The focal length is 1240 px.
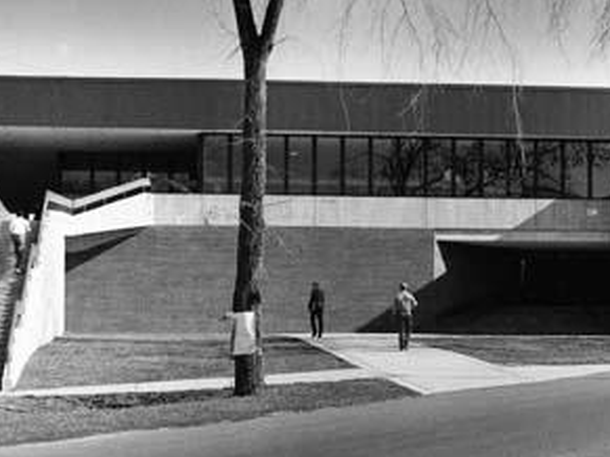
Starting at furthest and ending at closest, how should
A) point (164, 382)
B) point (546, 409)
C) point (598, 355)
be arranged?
point (598, 355)
point (164, 382)
point (546, 409)

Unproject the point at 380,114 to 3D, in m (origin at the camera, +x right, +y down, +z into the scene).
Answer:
(2.76, -4.18, 45.18)

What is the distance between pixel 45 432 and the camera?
14628 mm

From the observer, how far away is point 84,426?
15.3 m

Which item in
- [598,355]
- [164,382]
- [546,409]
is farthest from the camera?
[598,355]

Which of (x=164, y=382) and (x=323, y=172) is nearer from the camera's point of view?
(x=164, y=382)

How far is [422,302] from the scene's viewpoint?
43718 mm

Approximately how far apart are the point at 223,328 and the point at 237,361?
24.2 m

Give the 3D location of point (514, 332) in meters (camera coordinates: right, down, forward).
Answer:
(7.39, 3.66, 43.75)

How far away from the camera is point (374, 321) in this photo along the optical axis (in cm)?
4331

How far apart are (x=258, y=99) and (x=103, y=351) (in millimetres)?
12078

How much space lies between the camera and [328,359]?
25839 millimetres

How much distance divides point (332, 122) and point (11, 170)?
17116 mm

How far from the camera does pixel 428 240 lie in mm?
43939

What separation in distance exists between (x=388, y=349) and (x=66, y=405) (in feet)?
39.2

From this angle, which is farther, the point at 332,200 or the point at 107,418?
the point at 332,200

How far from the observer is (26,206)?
203 ft

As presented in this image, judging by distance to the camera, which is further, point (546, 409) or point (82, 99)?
point (82, 99)

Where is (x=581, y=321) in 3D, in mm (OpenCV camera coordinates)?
(10173, 3427, 45603)

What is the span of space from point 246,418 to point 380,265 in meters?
27.9

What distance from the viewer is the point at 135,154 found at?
51.6 metres

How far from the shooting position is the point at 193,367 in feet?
81.4

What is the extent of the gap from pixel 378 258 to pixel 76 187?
1505 cm
